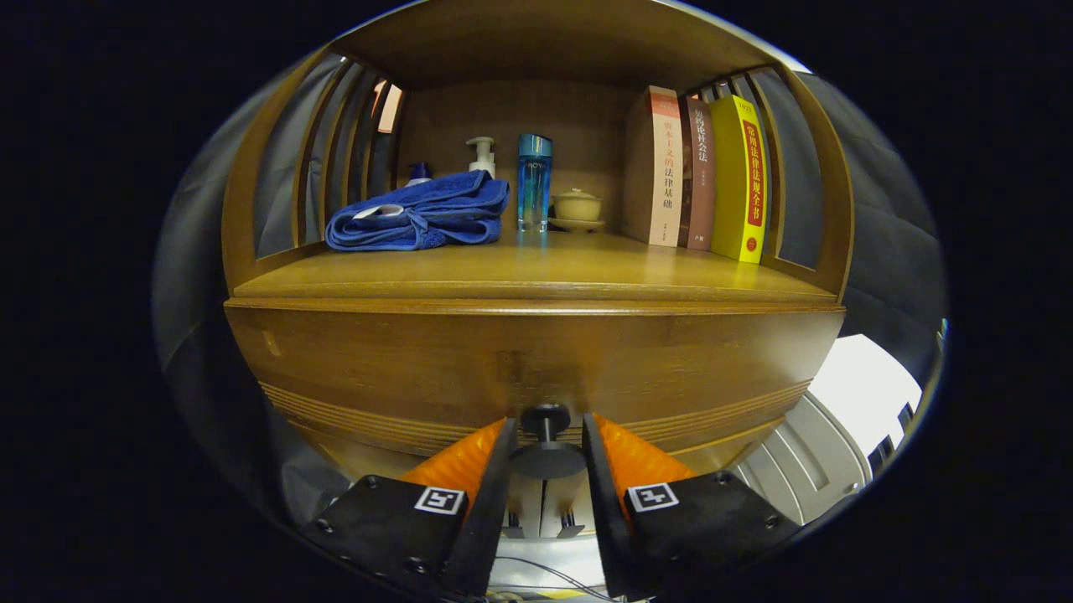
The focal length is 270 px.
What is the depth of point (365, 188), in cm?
31.1
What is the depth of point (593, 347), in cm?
13.3
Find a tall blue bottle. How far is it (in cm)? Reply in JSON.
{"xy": [534, 145], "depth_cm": 33.6}
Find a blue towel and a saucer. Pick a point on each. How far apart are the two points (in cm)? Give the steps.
Blue towel: at (448, 208), depth ~ 21.7 cm
Saucer: at (575, 224), depth ~ 38.5 cm
Difference in the image plane ~ 13.7 cm
Depth difference = 38.5 - 21.7 = 16.8 cm
Total distance = sqrt(difference in the image plane**2 + depth difference**2) = sqrt(13.7**2 + 16.8**2) = 21.7 cm
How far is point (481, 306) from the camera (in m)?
0.123
